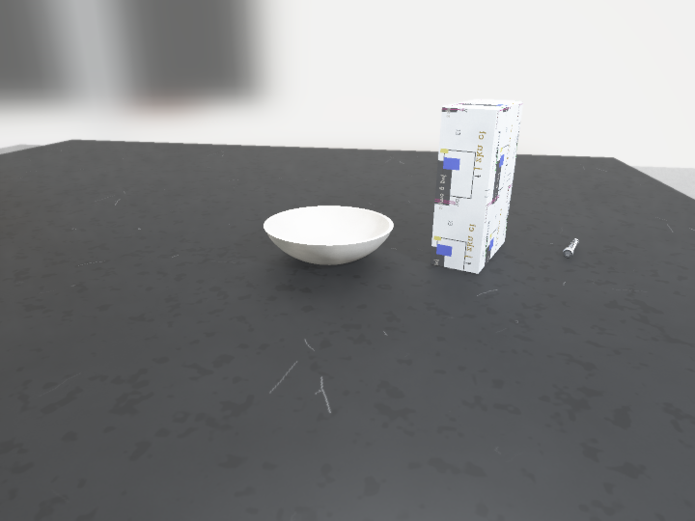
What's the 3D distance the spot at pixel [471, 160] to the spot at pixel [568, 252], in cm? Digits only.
12.2

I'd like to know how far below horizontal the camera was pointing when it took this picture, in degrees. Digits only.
22

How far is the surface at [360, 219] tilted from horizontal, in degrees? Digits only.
57

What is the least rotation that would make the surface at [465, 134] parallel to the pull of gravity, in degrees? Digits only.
0

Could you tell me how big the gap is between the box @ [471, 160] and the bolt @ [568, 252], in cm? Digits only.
4.7

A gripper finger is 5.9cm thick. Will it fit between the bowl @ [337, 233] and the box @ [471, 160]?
no

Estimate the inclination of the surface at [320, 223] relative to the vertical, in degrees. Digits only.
41

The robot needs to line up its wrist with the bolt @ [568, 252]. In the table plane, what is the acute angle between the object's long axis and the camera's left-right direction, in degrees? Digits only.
57

